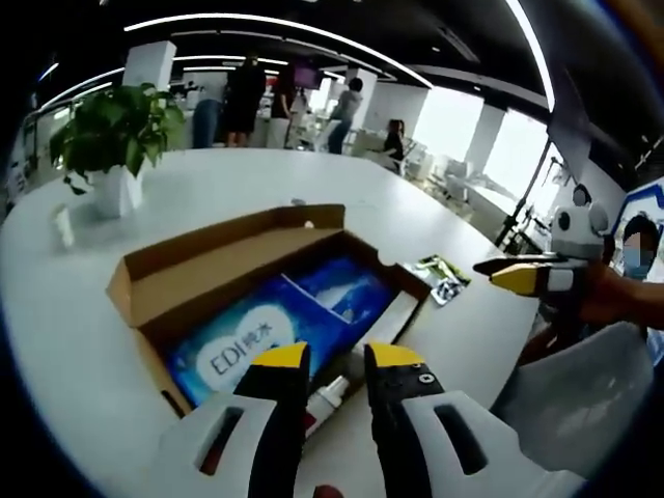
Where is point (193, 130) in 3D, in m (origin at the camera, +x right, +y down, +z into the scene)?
(-1.757, -1.421, 1.929)

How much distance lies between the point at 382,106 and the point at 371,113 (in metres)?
0.410

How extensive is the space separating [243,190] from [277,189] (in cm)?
9.9

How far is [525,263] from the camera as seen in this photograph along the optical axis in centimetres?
18.2

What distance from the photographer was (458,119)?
4203 mm

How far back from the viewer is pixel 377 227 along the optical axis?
554 mm

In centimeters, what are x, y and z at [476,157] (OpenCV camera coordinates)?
(319.8, -212.5, 408.6)

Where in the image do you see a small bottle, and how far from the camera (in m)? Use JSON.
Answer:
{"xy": [326, 398], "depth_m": 0.175}

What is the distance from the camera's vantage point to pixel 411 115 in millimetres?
4969

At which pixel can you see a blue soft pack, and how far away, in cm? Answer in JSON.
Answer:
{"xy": [278, 324], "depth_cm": 20.6}

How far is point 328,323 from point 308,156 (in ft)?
3.093

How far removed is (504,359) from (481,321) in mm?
98

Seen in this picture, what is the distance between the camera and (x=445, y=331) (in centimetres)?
31.9

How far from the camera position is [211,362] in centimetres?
16.1

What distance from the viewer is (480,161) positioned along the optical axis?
4.022 m

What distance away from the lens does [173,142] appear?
369mm

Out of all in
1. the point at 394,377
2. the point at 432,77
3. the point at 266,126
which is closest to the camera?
the point at 394,377

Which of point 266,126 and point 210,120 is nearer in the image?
point 210,120

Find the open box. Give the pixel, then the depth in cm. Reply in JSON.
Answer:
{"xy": [197, 272], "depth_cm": 22.0}

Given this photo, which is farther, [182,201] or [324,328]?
[182,201]
